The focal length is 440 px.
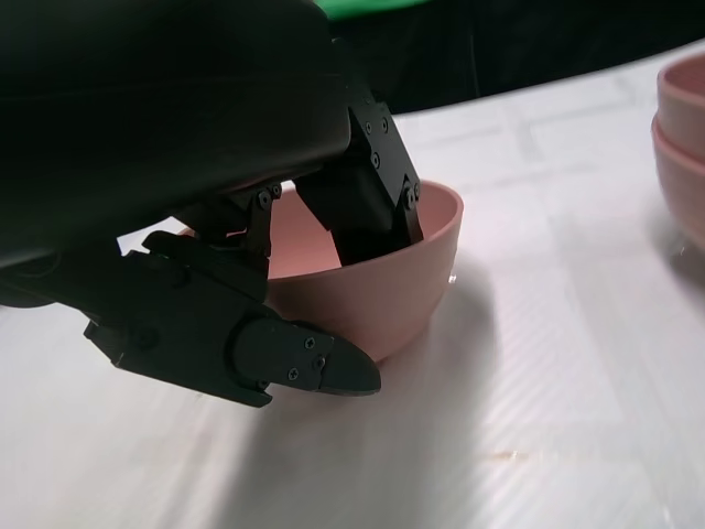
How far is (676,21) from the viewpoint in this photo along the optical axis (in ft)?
2.069

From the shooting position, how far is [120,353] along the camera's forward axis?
0.081 metres

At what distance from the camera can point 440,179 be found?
31.8 centimetres

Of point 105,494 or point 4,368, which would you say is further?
point 4,368

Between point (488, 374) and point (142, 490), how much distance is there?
14.5 centimetres

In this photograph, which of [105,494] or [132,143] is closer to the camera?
[132,143]

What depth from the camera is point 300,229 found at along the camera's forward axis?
0.223 m

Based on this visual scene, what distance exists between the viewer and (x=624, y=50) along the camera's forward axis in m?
0.659

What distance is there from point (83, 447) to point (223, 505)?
0.089m

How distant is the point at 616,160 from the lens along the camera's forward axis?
0.275 meters

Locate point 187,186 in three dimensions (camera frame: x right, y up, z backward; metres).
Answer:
(-0.027, 0.012, -0.068)

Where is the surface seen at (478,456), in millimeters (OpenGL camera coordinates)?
(41, -65, -147)

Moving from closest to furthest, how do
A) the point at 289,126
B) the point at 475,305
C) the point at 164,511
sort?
1. the point at 289,126
2. the point at 164,511
3. the point at 475,305

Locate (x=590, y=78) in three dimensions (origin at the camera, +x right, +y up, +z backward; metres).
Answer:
(0.217, 0.174, -0.405)

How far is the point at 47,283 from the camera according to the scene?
7.2 cm

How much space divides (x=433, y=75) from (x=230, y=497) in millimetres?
640

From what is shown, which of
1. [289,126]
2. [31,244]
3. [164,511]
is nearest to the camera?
[31,244]

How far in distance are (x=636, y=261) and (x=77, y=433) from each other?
27.6 centimetres

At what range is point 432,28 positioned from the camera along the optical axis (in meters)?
0.624

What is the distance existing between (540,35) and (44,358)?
0.717 metres

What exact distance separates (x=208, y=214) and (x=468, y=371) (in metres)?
0.116

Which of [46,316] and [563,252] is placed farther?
[46,316]

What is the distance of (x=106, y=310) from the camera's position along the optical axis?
78 millimetres
